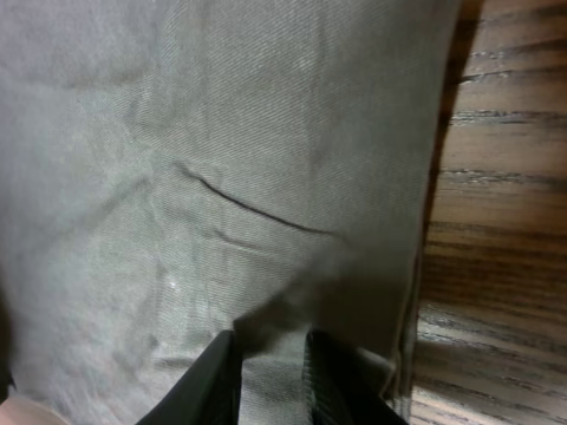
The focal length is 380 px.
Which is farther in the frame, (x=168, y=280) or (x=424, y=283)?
(x=168, y=280)

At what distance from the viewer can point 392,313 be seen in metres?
0.081

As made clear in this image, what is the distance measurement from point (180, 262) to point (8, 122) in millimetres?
84

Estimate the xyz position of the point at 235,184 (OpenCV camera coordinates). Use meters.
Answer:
(-0.011, -0.006, 0.086)

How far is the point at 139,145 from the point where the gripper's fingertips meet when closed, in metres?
0.062

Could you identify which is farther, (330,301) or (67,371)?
(67,371)

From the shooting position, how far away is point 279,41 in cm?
7.0

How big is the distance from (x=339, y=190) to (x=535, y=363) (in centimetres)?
4.9

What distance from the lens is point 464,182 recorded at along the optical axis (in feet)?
0.215

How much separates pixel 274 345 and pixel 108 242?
63 millimetres

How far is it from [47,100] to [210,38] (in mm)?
67

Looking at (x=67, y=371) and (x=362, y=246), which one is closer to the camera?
(x=362, y=246)

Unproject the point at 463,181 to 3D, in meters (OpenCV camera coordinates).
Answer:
(0.030, -0.005, 0.066)

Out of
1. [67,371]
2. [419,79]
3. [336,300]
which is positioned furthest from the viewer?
[67,371]

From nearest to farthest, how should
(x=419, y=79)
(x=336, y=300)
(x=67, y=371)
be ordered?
(x=419, y=79), (x=336, y=300), (x=67, y=371)

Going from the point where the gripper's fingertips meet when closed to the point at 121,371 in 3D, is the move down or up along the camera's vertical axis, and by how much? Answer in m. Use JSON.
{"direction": "down", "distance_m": 0.026}

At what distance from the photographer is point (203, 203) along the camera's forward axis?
9.2cm

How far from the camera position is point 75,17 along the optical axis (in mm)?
95

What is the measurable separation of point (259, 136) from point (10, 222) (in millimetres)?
131

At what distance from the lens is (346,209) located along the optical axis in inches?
3.00

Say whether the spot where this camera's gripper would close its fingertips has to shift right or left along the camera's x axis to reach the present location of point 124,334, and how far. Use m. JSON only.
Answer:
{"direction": "left", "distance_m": 0.052}

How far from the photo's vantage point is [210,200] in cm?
9.1

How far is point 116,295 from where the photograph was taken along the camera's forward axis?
12.7cm

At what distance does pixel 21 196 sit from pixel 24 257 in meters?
0.030

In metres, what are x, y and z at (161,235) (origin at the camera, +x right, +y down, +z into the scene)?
(-0.034, 0.006, 0.105)

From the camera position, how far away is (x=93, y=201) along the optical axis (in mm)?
117

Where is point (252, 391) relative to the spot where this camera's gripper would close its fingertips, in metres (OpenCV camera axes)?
(-0.006, 0.016, 0.013)
